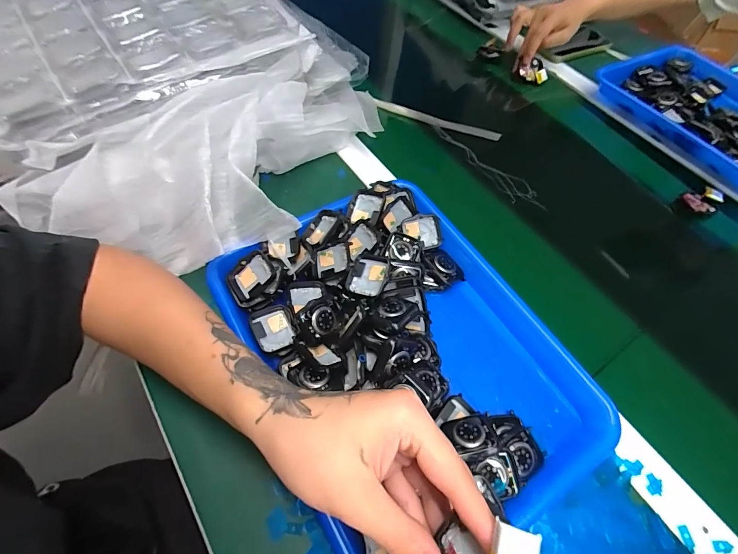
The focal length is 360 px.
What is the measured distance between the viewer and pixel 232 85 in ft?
1.171

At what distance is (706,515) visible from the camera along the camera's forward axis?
0.974 feet

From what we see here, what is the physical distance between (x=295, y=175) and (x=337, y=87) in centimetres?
11.6

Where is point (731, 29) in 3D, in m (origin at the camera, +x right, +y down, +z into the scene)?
(1.527, -1.045, 1.528)

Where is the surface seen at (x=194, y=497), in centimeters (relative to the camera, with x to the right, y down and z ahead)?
(-13.5, 16.9, 27.9)

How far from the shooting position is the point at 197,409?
0.291 metres

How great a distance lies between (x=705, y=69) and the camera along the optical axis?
612 millimetres

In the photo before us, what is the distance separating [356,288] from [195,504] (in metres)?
0.216

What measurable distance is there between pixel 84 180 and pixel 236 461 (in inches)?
10.86

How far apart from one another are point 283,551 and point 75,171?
0.358 meters

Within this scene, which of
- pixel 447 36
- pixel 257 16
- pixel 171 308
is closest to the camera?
pixel 171 308

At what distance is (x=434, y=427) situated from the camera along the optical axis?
18.9cm

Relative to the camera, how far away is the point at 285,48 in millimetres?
376

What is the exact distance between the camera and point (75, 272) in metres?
0.265

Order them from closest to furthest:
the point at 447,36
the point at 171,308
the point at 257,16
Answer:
1. the point at 171,308
2. the point at 257,16
3. the point at 447,36

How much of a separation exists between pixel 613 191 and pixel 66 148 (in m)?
1.480

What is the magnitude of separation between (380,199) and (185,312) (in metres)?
0.227

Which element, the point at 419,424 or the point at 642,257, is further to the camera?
the point at 642,257

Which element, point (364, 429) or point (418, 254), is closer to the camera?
point (364, 429)

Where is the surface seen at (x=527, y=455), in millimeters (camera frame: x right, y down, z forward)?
(128, 144, 292)

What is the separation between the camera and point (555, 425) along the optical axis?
1.048 ft

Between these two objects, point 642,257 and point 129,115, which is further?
point 642,257

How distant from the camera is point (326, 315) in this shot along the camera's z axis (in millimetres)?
326
